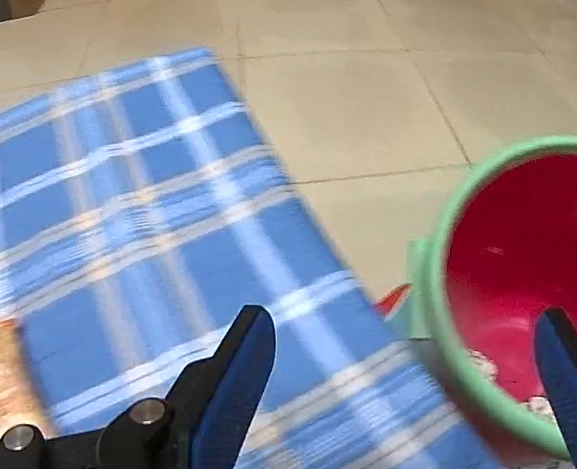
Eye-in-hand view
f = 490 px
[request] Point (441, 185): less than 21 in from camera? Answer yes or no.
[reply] No
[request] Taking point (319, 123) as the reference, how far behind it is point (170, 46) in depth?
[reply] Approximately 8.4 in
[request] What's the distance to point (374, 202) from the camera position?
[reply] Approximately 39.5 in
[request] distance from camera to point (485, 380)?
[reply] Approximately 9.7 in
